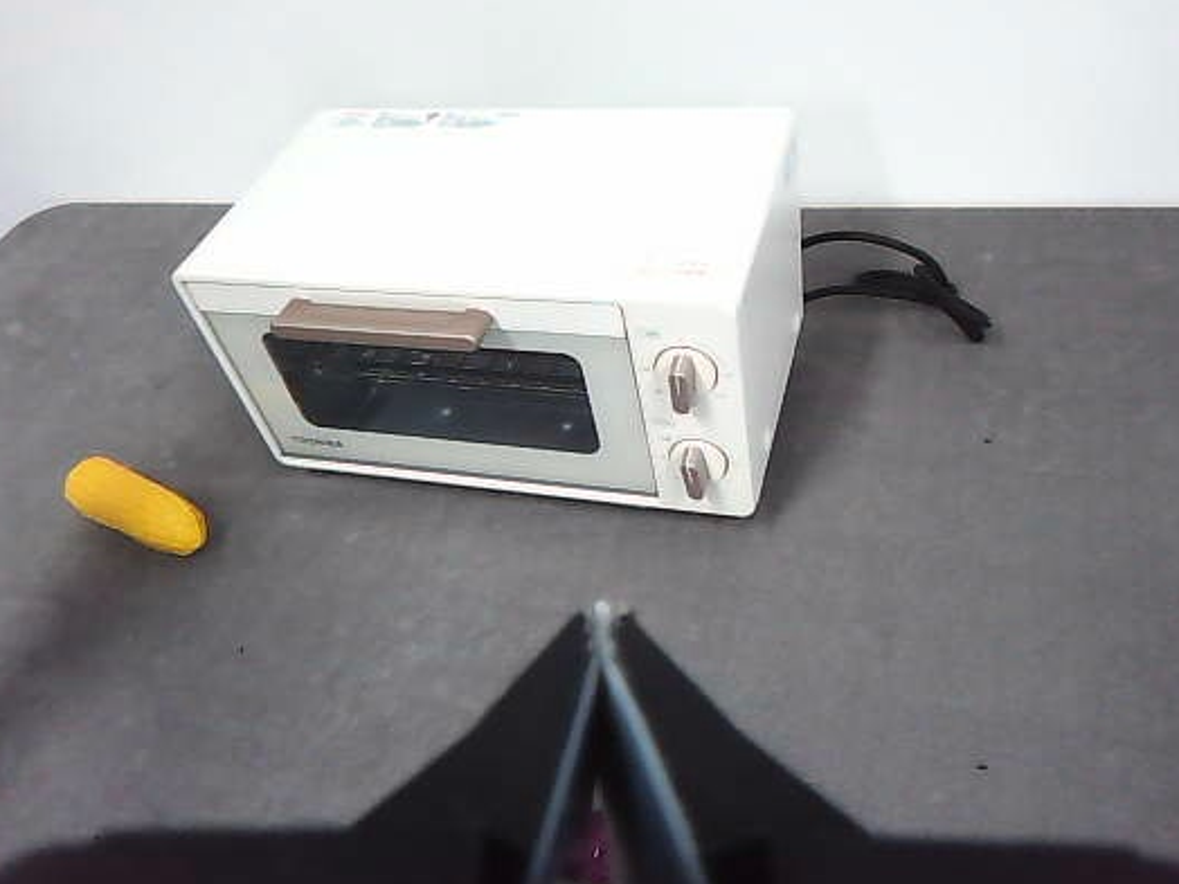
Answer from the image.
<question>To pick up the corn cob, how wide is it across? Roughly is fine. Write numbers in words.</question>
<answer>Forty-four millimetres.</answer>
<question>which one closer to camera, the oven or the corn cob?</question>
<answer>The oven.</answer>
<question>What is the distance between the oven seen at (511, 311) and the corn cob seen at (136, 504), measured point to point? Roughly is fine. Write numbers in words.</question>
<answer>Three hundred forty-four millimetres.</answer>
